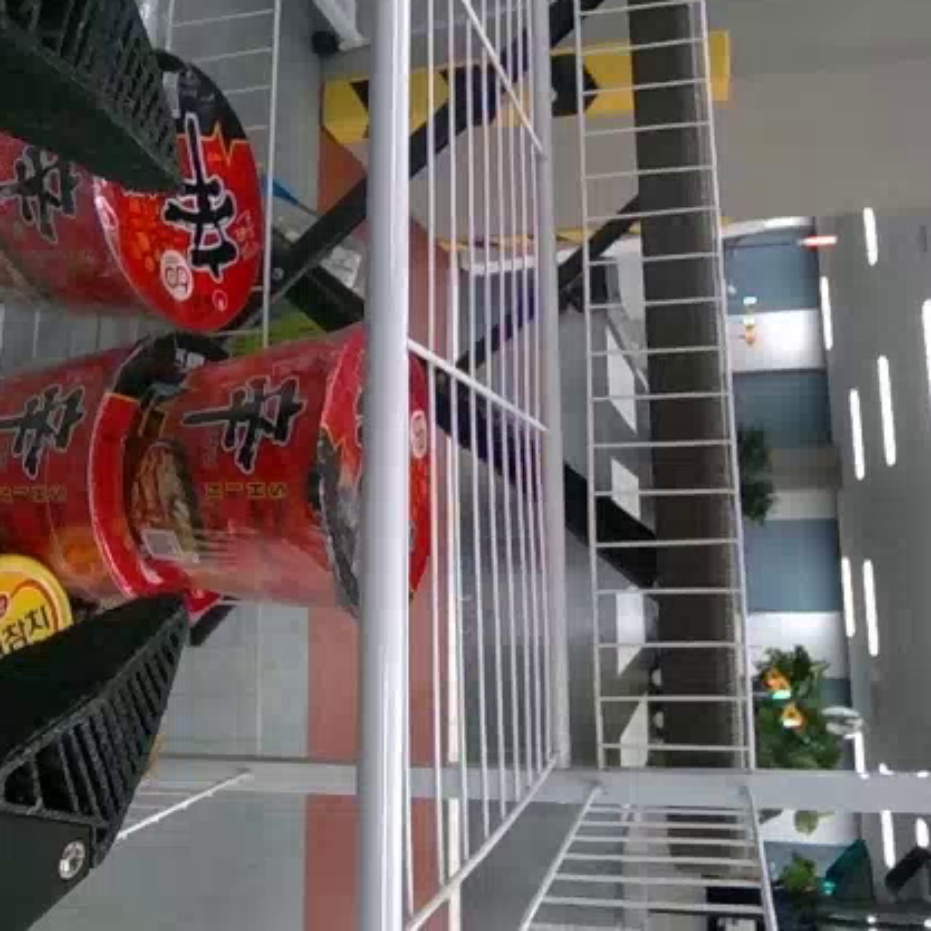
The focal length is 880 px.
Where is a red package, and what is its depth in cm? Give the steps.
Position in the image: (244, 483)
Edge pixels: (243, 597), (247, 356)
Span in pixels = √((247 - 243)² + (597 - 356)²) = 241 px
Physical span ≈ 10.6 cm
Distance = focal length · physical span / span in pixels = 880 · 10.6 / 241 = 38.7 cm
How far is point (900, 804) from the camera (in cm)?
42.1
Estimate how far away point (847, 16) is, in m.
1.541
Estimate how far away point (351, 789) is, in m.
0.467
